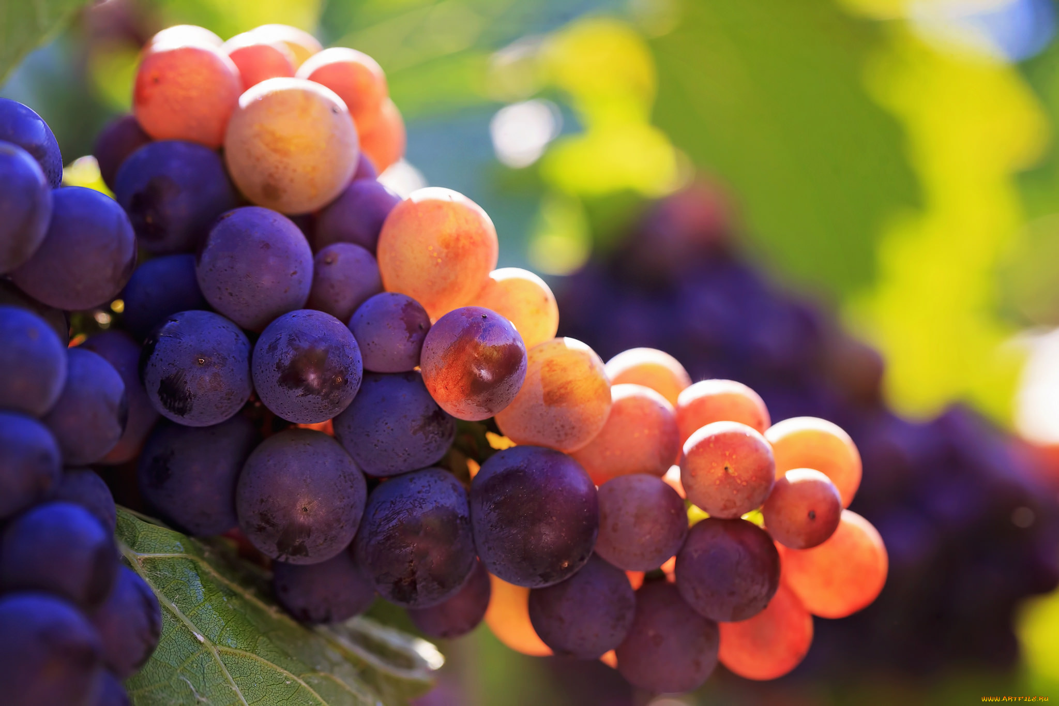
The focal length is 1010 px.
1. Between the purple grape at <534, 515> and the orange grape at <290, 145>, what's the distance in metres? No need to be exact.
Estimated: 0.05 m.
2. Estimate how far the surface at <540, 446> lies from the surface at <54, 595> in the physical scene. [metres] No need to be exact.
Roughly 0.05 m.
3. Estimate how far the surface at <735, 583> lies from the surface at <619, 420> in the physical scene. [metres] No need to be exact.
Somewhere around 0.02 m.
4. distance camera the orange grape at <290, 145>
[metres] No need to be exact.
It's roughly 0.12 m from the lens.
